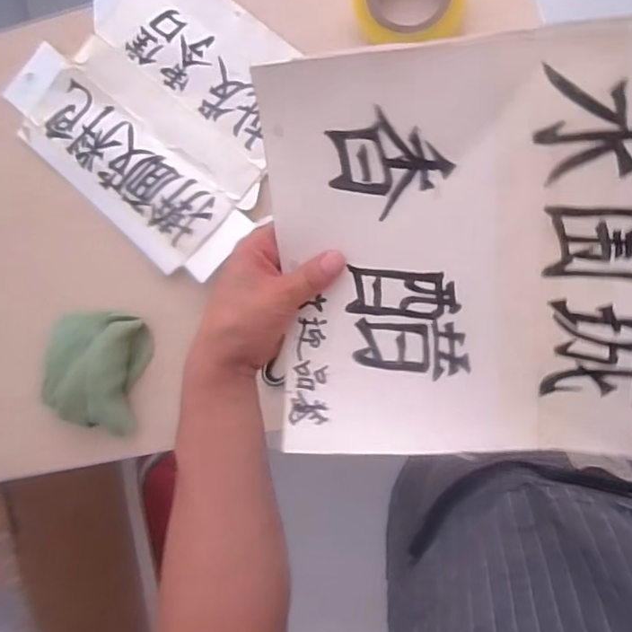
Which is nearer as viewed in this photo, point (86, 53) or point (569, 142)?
point (569, 142)

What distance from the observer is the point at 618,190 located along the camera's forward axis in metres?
0.356

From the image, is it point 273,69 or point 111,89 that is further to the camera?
point 111,89

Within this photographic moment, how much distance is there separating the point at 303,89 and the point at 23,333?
59.6 cm

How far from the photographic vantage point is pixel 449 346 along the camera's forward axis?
42.5 cm

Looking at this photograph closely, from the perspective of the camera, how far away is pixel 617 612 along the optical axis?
0.305 m

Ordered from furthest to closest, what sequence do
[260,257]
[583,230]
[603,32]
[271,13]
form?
[271,13]
[260,257]
[583,230]
[603,32]

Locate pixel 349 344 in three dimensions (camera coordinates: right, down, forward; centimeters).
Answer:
(2.6, 2.0, 44.2)

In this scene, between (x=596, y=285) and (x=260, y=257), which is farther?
(x=260, y=257)

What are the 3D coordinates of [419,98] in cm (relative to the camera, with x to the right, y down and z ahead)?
(6.8, -14.2, 37.8)

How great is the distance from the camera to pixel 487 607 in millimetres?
334

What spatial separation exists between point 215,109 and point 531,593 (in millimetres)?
595

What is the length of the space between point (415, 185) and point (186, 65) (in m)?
0.435

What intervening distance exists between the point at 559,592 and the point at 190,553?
231 mm

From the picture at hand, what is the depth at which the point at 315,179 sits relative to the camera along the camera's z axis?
1.360ft

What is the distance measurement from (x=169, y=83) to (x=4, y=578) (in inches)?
25.73

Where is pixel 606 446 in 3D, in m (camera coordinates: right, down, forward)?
(0.197, 0.088, 0.396)

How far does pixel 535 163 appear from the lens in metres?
0.367

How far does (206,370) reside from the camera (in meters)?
0.418

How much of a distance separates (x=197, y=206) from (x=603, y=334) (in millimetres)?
484

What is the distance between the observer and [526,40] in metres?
0.346

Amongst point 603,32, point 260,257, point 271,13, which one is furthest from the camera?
point 271,13

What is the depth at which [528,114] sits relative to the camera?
1.182ft
